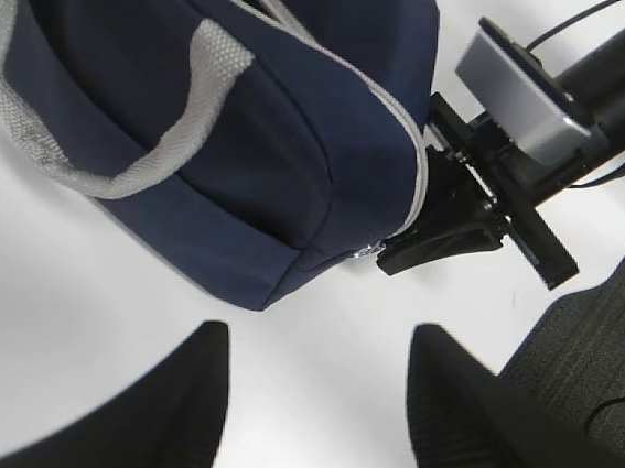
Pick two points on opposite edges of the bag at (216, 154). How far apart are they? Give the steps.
Physical size ≈ 18.3 cm
Edges: (29, 154), (424, 154)
Size in pixels = 424 - 29 = 395 px
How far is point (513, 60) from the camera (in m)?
0.23
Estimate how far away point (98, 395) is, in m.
0.33
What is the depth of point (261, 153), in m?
0.20
